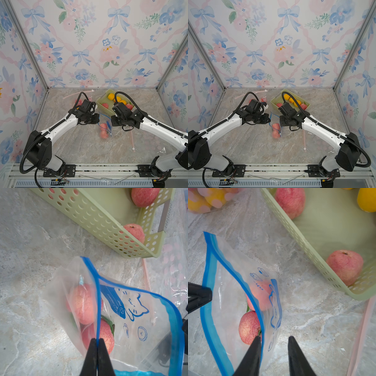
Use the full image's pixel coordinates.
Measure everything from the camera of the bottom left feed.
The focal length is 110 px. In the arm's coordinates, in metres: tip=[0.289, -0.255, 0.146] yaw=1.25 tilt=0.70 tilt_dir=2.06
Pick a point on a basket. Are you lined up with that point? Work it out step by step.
Basket: pixel (96, 216)
Spot straight below the gripper: (63, 310)
Gap right in the picture ≈ 0.038 m
Gap up in the picture ≈ 0.151 m
Picture right, in the arm's axes = (cos(yaw), sin(yaw)) = (cos(1.25), sin(1.25)) = (0.315, 0.949)
Picture up, in the arm's axes = (-sin(yaw), cos(yaw)) = (-0.949, 0.315)
Move = gap right × picture right + gap up × picture up = 0.038 × (0.315, 0.949) + 0.151 × (-0.949, 0.315) = (-0.131, 0.084) m
Goal = tip + move = (0.289, -0.255) + (-0.131, 0.084) = (0.158, -0.171) m
Length of the move = √((-0.131)² + 0.084²) = 0.156 m
Lined up (within 0.02 m)? 0.156 ≥ 0.02, so no
